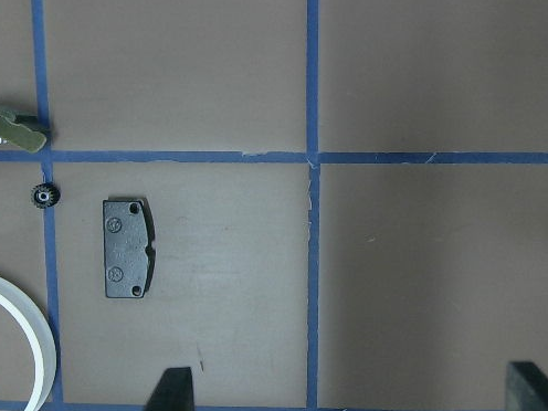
Compute the displacement from the fingertips to the small black bearing gear in the end-effector frame. (in inches)
left: 10 inches / up: 1 inch / forward: 12 inches

